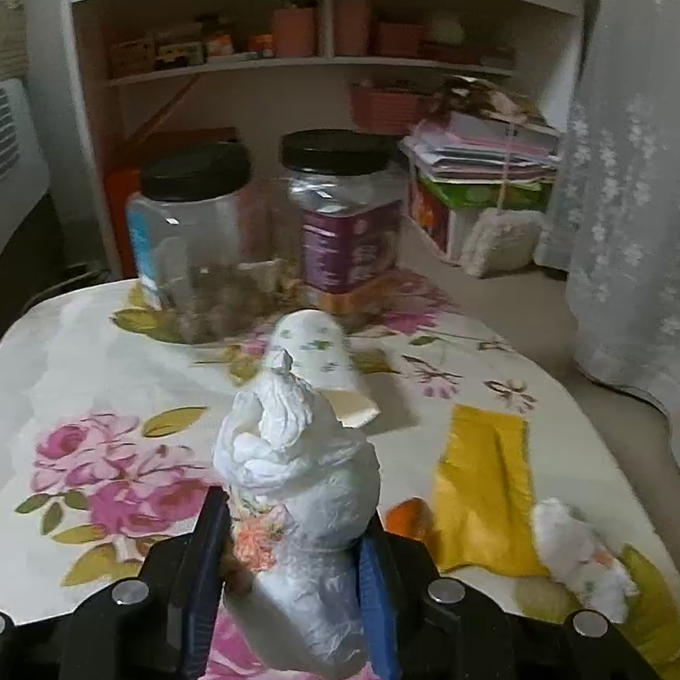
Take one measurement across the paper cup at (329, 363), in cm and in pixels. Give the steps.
Actual span ~ 9.8 cm
Edges: (282, 318), (379, 411)
Span in pixels = sqrt((379 - 282)**2 + (411 - 318)**2) = 134 px
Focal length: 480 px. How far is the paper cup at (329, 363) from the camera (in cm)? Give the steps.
Distance from the camera = focal length * actual span / span in pixels = 480 * 9.8 / 134 = 35.1 cm
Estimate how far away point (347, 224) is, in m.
0.358
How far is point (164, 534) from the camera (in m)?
0.285
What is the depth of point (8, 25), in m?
0.678
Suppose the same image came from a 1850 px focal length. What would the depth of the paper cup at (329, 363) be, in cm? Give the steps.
Distance from the camera = focal length * actual span / span in pixels = 1850 * 9.8 / 134 = 135.3 cm
